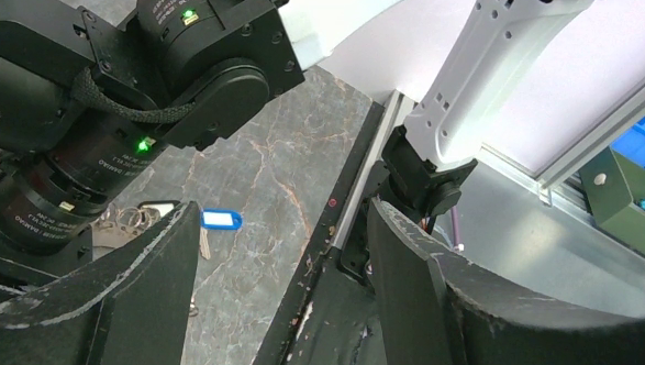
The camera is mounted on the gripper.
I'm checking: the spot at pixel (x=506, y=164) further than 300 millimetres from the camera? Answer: yep
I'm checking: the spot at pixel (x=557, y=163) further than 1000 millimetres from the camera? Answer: nope
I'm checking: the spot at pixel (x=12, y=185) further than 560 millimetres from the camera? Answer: nope
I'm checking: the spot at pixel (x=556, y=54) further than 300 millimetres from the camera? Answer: yep
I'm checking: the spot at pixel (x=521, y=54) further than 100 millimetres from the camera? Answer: yep
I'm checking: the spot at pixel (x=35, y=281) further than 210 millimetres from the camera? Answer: yep
